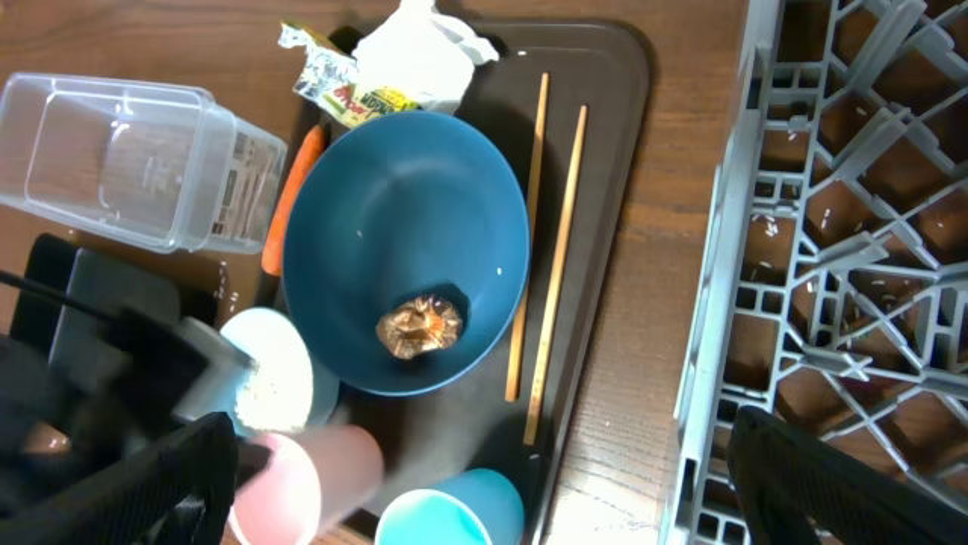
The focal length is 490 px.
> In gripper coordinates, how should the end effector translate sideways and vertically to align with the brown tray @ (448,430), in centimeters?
2.5 cm to the left, 19.0 cm down.
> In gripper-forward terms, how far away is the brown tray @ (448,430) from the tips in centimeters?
21.2 cm.
